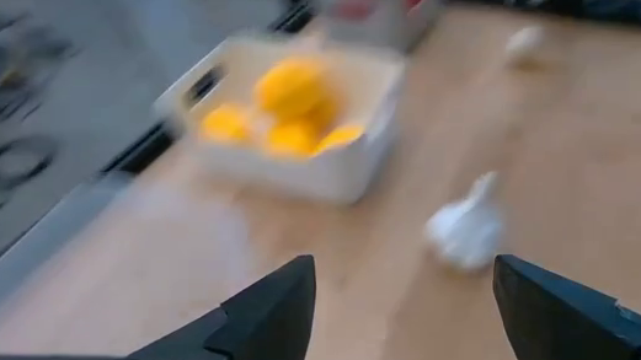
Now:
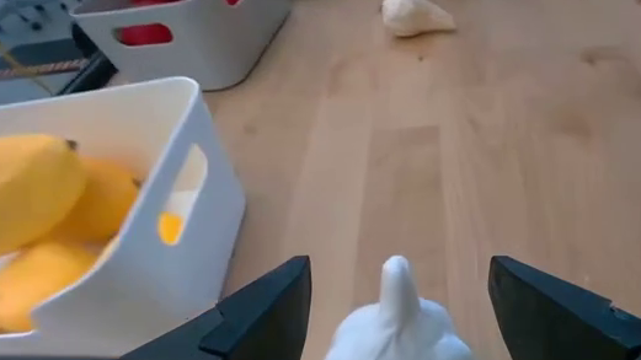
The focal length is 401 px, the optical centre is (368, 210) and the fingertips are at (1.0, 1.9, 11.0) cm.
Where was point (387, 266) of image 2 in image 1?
[481, 179]
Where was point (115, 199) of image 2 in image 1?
[329, 110]
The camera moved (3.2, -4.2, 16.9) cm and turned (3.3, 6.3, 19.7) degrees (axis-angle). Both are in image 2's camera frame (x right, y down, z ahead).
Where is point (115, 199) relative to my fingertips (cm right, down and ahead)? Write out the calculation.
Match in image 1: (329, 110)
Lens distortion: small
With the camera's turn undone = (329, 110) rotated by (-3.3, -6.3, -19.7) degrees = (257, 159)
Shift in x = 257 - 115 = 142 px
Pixels from centre = 257 - 368 = -111 px
Depth = (focal length · move right - pixels from centre · move ahead) / shift = (401 · 3.2 - (-111) · 16.9) / 142 = (1283.2 - (-1875.9)) / 142 = 3159.1 / 142 = 22.2 cm
Right of the camera ≈ -14.2 cm
Down from the camera ≈ -0.6 cm
Offset = (right, down, depth) - fingertips = (-14.2, -0.6, 22.2) - (1.0, 1.9, 11.0) = (-15.2, -2.5, 11.2) cm
Would the fingertips close on that exact spot? no
